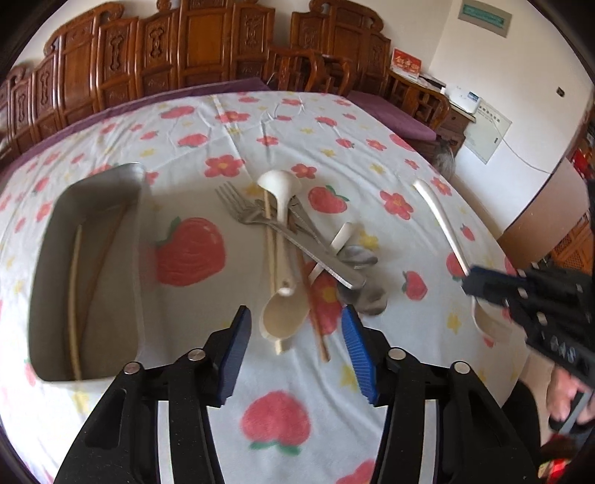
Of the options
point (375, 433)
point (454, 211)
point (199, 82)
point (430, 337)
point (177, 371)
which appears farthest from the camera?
point (199, 82)

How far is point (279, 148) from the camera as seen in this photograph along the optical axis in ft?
1.067

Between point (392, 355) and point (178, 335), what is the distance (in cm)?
15.5

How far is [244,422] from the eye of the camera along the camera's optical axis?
0.418 ft

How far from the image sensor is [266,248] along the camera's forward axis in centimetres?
21.7

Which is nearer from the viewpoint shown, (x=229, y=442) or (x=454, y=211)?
(x=229, y=442)

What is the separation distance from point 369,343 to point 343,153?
0.339 m

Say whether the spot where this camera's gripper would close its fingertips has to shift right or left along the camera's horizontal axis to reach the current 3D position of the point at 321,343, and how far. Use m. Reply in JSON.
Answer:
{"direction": "right", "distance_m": 0.020}

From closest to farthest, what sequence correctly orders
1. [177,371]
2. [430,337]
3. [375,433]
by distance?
[177,371] < [375,433] < [430,337]

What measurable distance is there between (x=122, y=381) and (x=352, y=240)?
0.764 ft

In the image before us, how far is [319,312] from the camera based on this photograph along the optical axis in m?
0.188

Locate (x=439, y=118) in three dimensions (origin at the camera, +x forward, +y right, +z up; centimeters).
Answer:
(91.5, 78.1, 74.1)

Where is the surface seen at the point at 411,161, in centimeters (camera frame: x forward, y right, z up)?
(40.1, 23.3, 18.8)

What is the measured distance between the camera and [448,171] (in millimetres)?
1398

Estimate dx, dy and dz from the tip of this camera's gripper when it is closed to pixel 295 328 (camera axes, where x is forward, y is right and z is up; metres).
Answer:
(0.030, -0.001, -0.020)

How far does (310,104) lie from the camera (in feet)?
1.601

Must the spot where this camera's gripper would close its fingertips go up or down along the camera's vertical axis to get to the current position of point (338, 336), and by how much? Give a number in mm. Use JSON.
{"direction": "down", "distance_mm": 34}

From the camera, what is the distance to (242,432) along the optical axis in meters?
0.123

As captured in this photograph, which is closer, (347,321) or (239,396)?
(347,321)

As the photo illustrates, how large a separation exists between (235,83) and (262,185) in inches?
38.28

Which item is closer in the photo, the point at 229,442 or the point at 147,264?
the point at 229,442

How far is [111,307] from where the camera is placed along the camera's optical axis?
0.491ft

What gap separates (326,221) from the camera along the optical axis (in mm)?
252

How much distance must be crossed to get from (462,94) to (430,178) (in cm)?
153.0

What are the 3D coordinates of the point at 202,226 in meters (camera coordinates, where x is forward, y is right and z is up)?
(0.218, -0.096, 0.028)

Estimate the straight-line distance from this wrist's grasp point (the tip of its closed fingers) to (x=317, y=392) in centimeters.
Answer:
7.4

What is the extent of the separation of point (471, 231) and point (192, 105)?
62.2 cm
